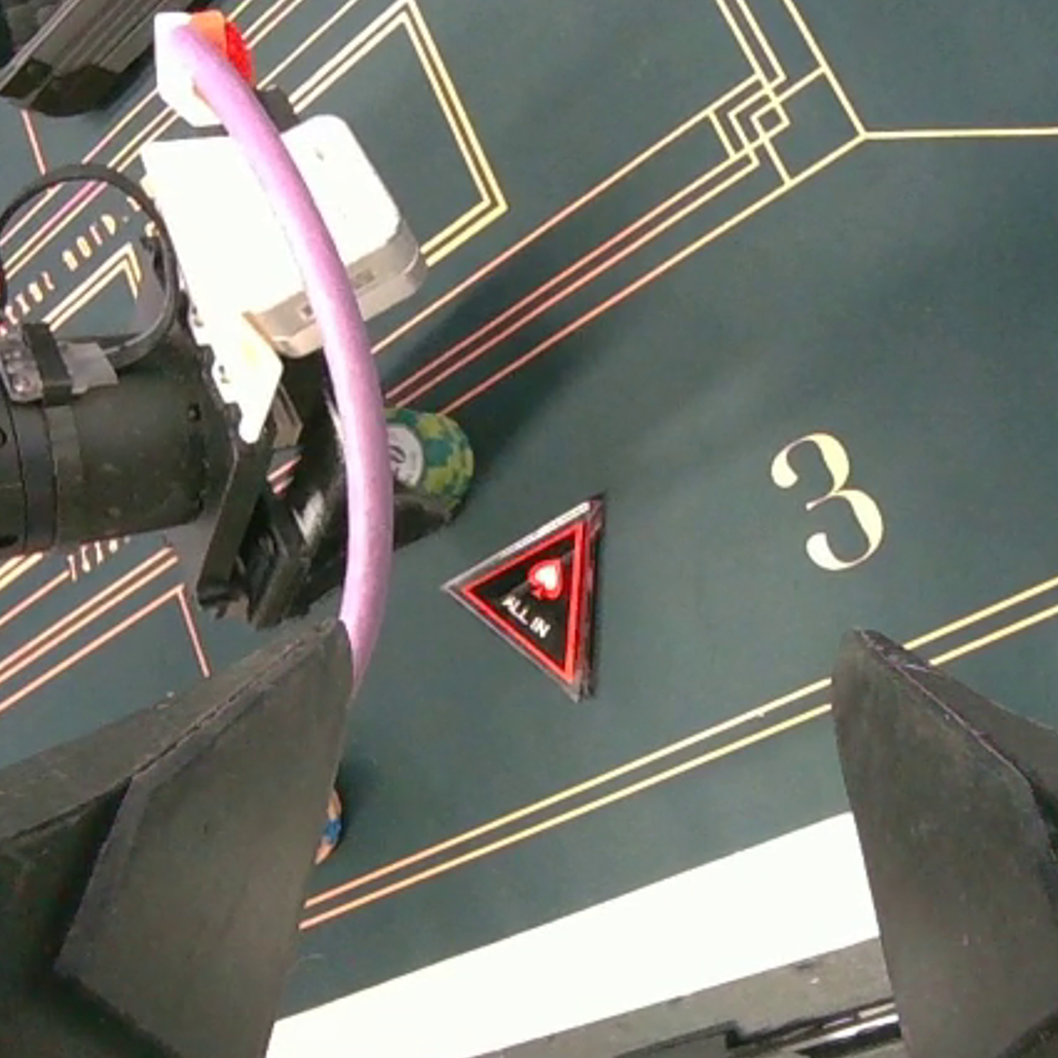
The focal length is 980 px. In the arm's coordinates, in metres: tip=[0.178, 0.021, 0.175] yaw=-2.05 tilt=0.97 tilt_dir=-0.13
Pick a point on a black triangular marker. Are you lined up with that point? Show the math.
Black triangular marker: pixel (529, 593)
Going straight down, the gripper lands at: (850, 584)
Offset right in the image ≈ -0.113 m
Offset up in the image ≈ -0.007 m
Image right, in the arm's axes = (cos(yaw), sin(yaw)) = (cos(-2.05), sin(-2.05)) = (-0.461, -0.887)
Image up, in the arm's axes = (-sin(yaw), cos(yaw)) = (0.887, -0.461)
Move = offset right × image right + offset up × image up = -0.113 × (-0.461, -0.887) + (-0.007) × (0.887, -0.461) = (0.046, 0.103) m
Target = tip + move = (0.178, 0.021) + (0.046, 0.103) = (0.224, 0.124) m
Length of the move = √(0.046² + 0.103²) = 0.113 m
Lined up (within 0.02 m)? 0.113 ≥ 0.02, so no
